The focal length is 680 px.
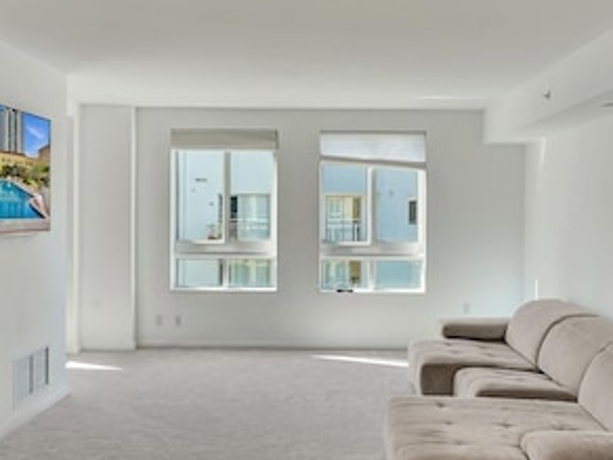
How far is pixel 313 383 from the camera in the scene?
5.82 meters

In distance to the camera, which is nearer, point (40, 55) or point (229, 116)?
point (40, 55)

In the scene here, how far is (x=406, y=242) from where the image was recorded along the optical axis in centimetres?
733

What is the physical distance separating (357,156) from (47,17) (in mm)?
4073

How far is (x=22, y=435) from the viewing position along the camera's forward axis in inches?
178

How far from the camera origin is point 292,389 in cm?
562

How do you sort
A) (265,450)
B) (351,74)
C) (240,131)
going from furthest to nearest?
(240,131), (351,74), (265,450)

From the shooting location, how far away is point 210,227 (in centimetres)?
739

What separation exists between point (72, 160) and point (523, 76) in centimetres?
440

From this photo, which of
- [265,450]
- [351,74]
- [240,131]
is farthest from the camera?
[240,131]

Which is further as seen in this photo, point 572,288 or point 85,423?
point 572,288

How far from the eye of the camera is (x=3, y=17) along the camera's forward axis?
373 centimetres

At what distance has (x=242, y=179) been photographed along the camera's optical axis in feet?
24.1

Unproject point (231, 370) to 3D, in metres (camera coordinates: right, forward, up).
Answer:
(-0.67, 6.30, -1.28)

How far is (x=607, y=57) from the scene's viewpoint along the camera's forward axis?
3.75 meters

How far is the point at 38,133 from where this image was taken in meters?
4.71

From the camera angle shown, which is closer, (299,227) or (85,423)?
(85,423)

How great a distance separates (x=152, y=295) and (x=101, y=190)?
4.01ft

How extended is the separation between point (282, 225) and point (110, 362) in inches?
85.2

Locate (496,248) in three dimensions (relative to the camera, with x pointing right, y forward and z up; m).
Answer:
(2.05, 7.19, -0.20)

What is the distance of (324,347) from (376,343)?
0.56m

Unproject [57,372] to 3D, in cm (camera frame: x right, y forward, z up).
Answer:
(-190, 534, -109)

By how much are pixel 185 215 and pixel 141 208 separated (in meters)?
0.46
